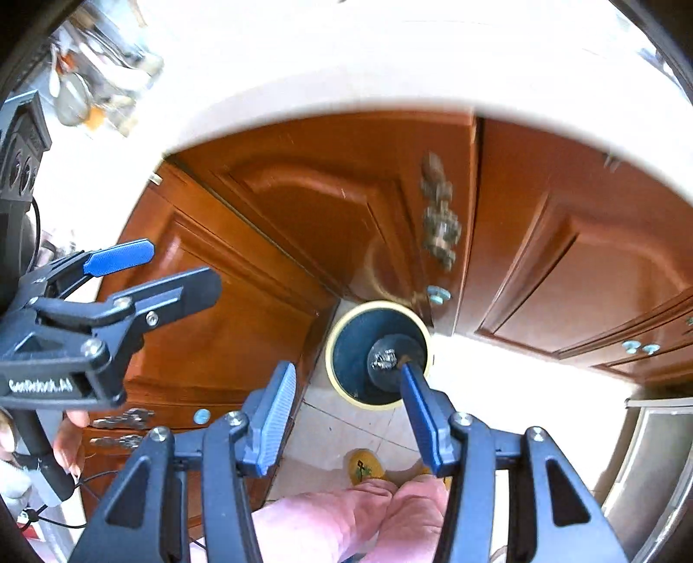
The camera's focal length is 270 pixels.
Taking depth into account, what's the distance between the spot at pixel column 171, row 352 and the spot at pixel column 340, row 402? Use a full sentence. Measured point to point, the spot at pixel column 171, row 352 and the spot at pixel column 340, row 402 are 56.9 cm apart.
How far do you reckon the spot at pixel column 316, row 130 is from the spot at pixel column 296, row 477? Use a full sentence. The real-world distance between the spot at pixel column 316, row 130 and the spot at pixel column 296, row 477 is approximately 97.5 cm.
What distance is the spot at pixel column 296, row 477 from the camera at? Use a full sentence. The estimated depth of the spot at pixel column 296, row 477 from the camera is 76.3 cm.
